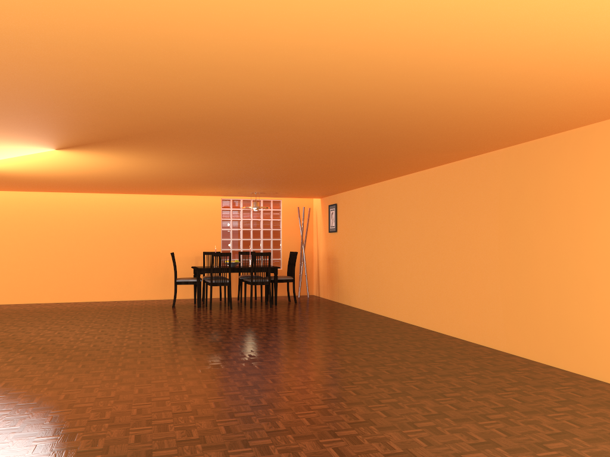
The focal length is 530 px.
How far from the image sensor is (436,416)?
2771 mm

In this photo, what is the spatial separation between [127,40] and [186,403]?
1964 mm

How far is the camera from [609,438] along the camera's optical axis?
8.04 feet

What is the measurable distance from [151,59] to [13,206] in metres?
7.07

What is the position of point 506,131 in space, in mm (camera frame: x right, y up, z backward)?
(1440, 698, -3785)

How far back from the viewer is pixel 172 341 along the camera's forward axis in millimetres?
4967

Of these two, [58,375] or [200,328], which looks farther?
[200,328]

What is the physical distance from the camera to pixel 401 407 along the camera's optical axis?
2.93 metres

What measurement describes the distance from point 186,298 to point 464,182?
5.51m

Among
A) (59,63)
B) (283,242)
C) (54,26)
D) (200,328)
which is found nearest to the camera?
(54,26)

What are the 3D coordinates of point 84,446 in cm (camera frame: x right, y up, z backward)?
(-99, -98, -236)

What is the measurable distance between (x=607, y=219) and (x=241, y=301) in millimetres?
5799

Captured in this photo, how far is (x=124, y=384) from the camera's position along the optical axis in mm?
3418

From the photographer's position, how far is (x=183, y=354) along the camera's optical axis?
4.37 m

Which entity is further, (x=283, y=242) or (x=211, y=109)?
(x=283, y=242)

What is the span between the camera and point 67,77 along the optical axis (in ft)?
8.38

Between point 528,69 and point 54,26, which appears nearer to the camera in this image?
point 54,26

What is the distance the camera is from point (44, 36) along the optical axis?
2.05 m

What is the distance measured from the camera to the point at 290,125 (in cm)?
360

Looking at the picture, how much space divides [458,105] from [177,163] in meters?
3.07

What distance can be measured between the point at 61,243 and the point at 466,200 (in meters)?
6.40

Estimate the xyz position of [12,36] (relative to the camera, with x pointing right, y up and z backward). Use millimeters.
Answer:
(-1135, 747, -2047)

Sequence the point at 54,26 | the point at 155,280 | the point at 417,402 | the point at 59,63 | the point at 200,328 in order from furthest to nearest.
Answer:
the point at 155,280 → the point at 200,328 → the point at 417,402 → the point at 59,63 → the point at 54,26
